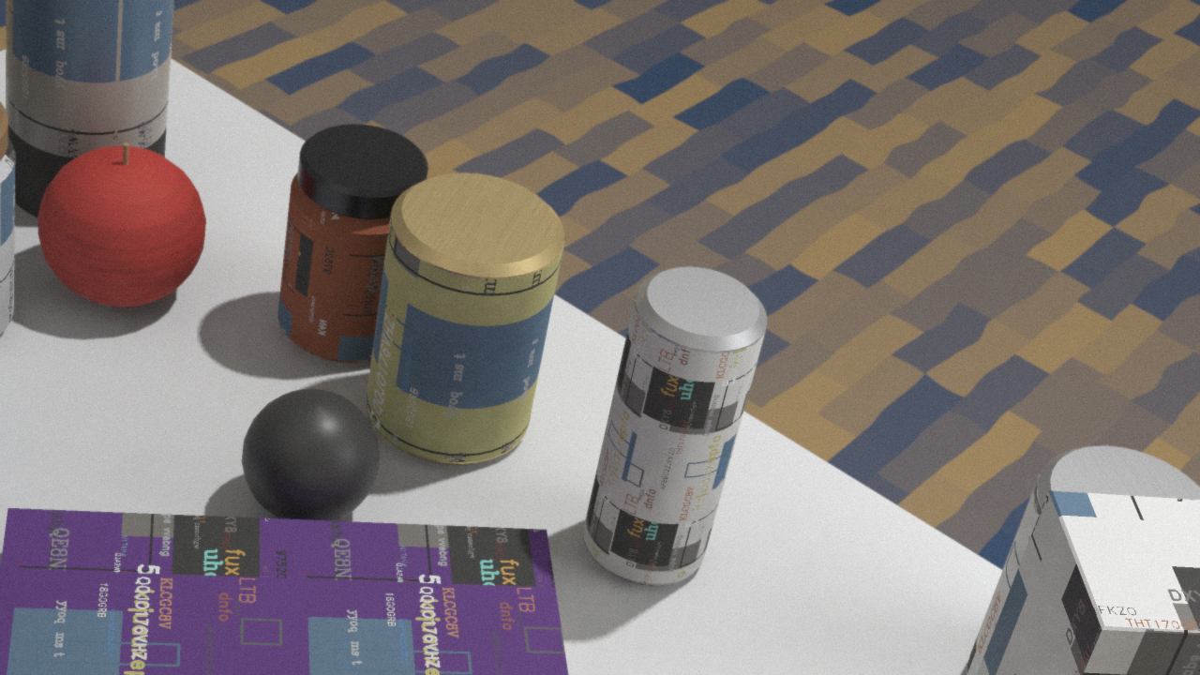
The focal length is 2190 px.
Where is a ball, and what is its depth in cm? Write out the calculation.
Pixel: (310, 456)
Opposite edges: (243, 451), (379, 457)
Span in the image = sqrt((379 - 243)^2 + (457 - 451)^2) = 136 px
Real span: about 5.5 cm
Distance = focal length * real span / span in the image = 2190 * 5.5 / 136 = 88.6 cm
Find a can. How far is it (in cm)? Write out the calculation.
Pixel: (673, 424)
Opposite edges: (633, 582), (710, 270)
Span in the image = sqrt((710 - 633)^2 + (582 - 270)^2) = 321 px
Real span: about 13.9 cm
Distance = focal length * real span / span in the image = 2190 * 13.9 / 321 = 94.8 cm
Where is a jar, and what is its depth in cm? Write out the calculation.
Pixel: (342, 236)
Opposite edges: (306, 350), (375, 127)
Span in the image = sqrt((375 - 306)^2 + (350 - 127)^2) = 233 px
Real span: about 10.6 cm
Distance = focal length * real span / span in the image = 2190 * 10.6 / 233 = 99.6 cm
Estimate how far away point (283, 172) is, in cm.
112.1
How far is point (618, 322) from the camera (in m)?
2.278
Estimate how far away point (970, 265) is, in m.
2.475
